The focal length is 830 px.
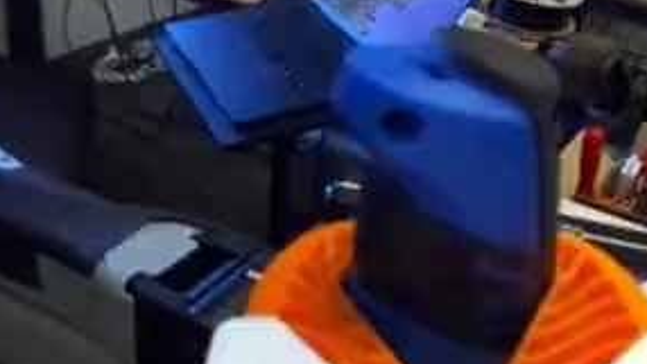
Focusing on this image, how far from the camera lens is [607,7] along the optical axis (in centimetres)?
206.8

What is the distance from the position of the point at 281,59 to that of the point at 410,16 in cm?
21.0

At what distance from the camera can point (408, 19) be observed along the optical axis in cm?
120.4

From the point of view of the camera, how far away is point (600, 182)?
3.822ft

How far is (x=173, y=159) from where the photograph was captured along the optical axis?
8.326ft

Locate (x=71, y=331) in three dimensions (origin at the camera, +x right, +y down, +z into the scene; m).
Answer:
(-0.132, 0.080, 0.462)

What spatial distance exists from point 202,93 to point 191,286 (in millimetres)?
643

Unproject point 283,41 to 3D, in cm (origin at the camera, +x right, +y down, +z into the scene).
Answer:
(-5.2, -19.7, 118.5)

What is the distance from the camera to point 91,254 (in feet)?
1.409

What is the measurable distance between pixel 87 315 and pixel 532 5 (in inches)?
54.27

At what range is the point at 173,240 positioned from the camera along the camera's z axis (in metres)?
0.443

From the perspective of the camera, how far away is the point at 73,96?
6.160 ft

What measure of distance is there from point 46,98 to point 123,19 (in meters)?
1.319

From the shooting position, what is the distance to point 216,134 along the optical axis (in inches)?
38.62

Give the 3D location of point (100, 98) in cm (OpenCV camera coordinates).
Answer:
(-70.7, -27.0, 280.7)

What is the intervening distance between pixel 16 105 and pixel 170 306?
154.0 cm

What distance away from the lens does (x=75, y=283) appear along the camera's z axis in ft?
1.432
